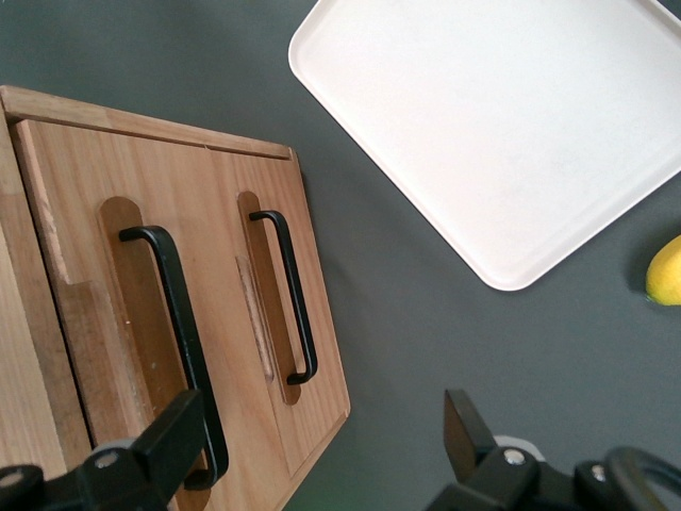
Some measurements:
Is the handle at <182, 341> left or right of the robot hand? Left
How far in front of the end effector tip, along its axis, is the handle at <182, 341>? Approx. 88 mm
